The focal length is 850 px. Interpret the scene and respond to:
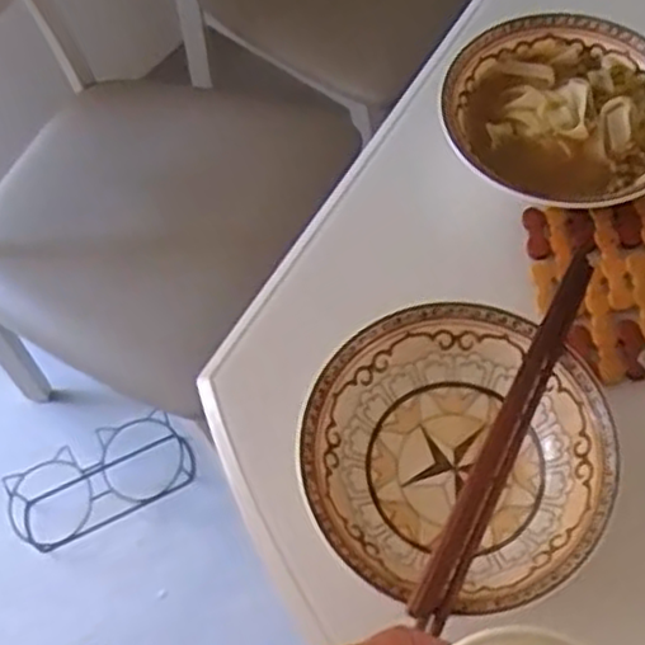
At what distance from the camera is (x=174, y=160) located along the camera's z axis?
106.2 centimetres

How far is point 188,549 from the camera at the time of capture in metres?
1.323

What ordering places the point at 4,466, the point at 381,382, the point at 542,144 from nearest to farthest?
1. the point at 381,382
2. the point at 542,144
3. the point at 4,466

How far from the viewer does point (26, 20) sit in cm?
100.7

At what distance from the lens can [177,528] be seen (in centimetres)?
133.4

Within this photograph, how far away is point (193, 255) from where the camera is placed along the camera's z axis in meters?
1.029

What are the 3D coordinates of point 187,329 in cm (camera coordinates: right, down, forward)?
(-16.3, 0.7, 104.4)

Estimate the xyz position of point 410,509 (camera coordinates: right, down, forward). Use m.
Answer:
(0.054, 0.112, 0.529)

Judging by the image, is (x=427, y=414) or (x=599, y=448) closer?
(x=599, y=448)

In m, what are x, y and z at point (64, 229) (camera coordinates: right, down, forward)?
(-0.316, -0.115, 1.048)

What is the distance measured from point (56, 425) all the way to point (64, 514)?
13.9cm

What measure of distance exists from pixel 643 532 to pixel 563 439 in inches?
6.51

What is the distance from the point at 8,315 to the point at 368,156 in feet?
1.930

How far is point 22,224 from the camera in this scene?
108.3cm

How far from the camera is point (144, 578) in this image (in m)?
1.324

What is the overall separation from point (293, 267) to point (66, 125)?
64.1cm

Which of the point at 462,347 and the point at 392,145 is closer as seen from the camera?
the point at 462,347

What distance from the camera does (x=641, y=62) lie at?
0.628 m

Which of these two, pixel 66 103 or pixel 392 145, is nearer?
pixel 392 145

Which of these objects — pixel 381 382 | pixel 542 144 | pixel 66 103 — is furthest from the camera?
pixel 66 103

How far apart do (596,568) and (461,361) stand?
21.1 cm

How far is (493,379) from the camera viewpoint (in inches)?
21.46

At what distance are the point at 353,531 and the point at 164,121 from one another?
75.9 cm
